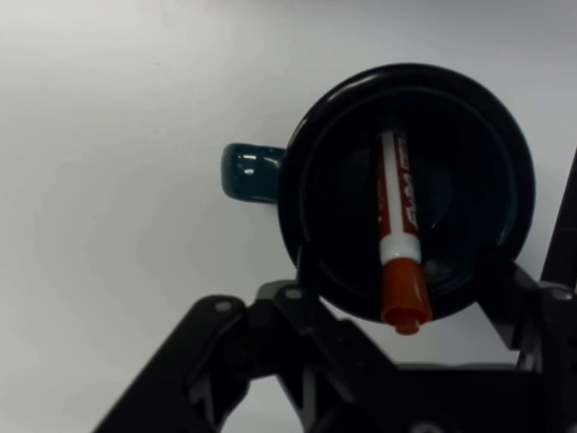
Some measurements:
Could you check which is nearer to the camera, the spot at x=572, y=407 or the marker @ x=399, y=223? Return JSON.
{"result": "spot at x=572, y=407"}
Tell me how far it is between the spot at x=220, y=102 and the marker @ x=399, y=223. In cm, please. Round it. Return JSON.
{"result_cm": 14}
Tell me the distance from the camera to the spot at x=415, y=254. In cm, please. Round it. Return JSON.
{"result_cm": 18}
